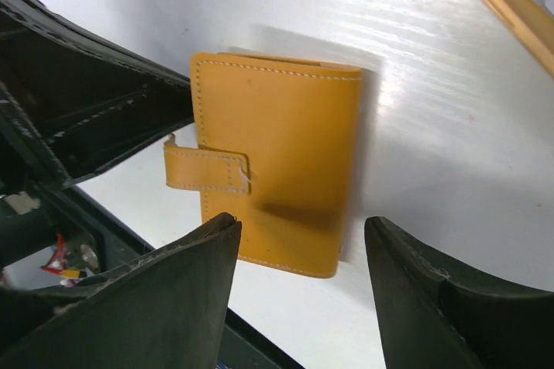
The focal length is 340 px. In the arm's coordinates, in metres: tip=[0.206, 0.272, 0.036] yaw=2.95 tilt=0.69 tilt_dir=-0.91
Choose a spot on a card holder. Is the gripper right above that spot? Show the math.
Card holder: pixel (269, 163)
Spot straight below the gripper: (310, 214)
Gap right in the image ≈ -0.018 m
Gap up in the image ≈ 0.024 m
Image right, in the arm's axes = (cos(yaw), sin(yaw)) = (cos(2.95), sin(2.95)) = (-0.982, 0.190)
Image up, in the arm's axes = (-sin(yaw), cos(yaw)) = (-0.190, -0.982)
Move = gap right · image right + gap up · image up = -0.018 · (-0.982, 0.190) + 0.024 · (-0.190, -0.982) = (0.013, -0.027) m
Goal = tip + move = (0.206, 0.272) + (0.013, -0.027) = (0.219, 0.245) m
Distance to move = √(0.013² + (-0.027)²) = 0.030 m
Lined up (within 0.02 m)? 0.030 ≥ 0.02, so no
